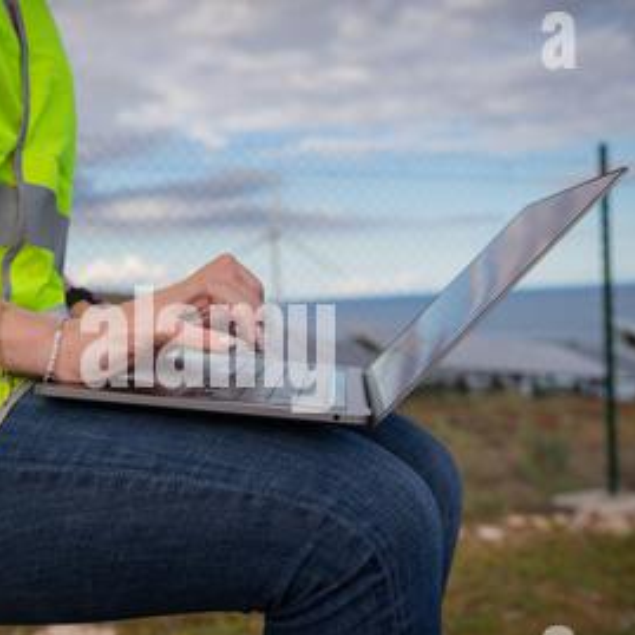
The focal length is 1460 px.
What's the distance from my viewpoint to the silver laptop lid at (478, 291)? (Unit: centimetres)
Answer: 96.7 centimeters
